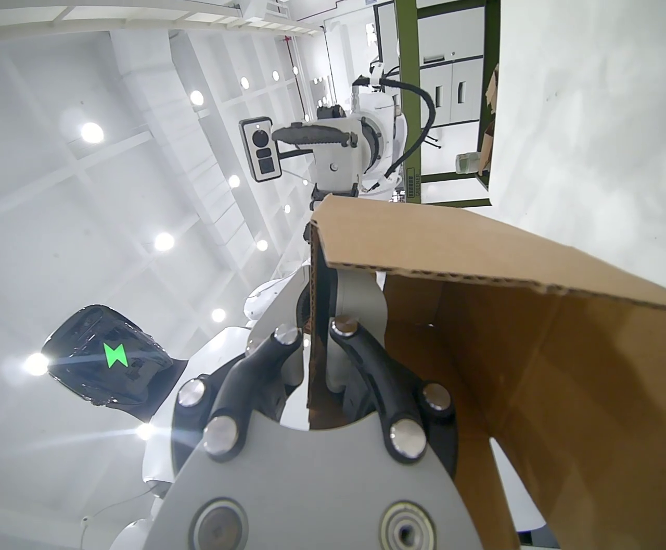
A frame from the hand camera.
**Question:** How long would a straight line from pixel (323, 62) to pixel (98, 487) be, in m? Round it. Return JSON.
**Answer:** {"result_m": 8.00}

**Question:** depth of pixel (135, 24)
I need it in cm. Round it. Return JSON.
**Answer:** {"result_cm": 279}

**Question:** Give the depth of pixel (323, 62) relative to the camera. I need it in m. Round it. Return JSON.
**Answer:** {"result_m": 5.40}

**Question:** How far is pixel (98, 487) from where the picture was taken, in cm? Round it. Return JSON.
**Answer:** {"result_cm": 241}

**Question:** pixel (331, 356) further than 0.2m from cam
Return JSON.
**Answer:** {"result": false}

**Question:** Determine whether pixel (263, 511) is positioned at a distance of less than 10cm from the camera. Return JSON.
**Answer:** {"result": true}

